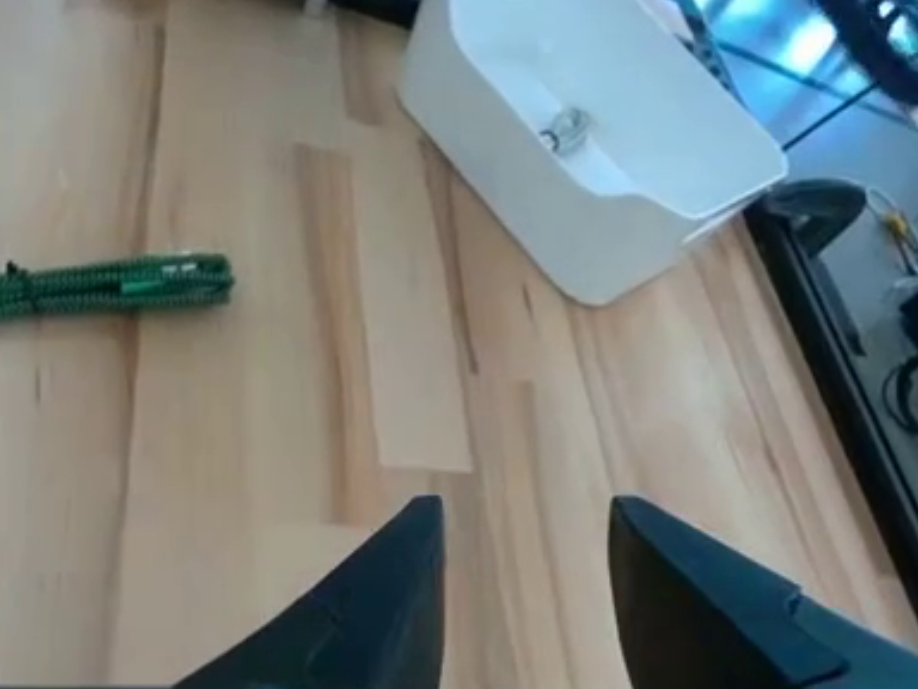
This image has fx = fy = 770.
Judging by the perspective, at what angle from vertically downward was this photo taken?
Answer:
44°
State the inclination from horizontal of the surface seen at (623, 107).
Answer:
88°
